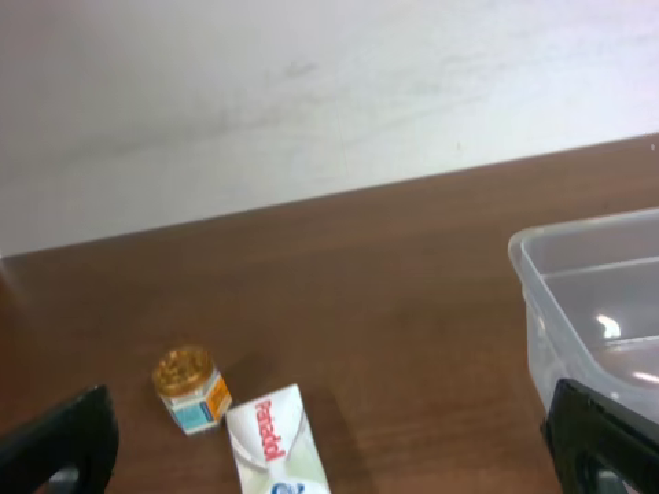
Going 20 cm along the direction the fingers point: short of the container at (187,378) still?
Answer: no
For alignment with the container at (187,378), is a rightward move of the end effector required?
Answer: no
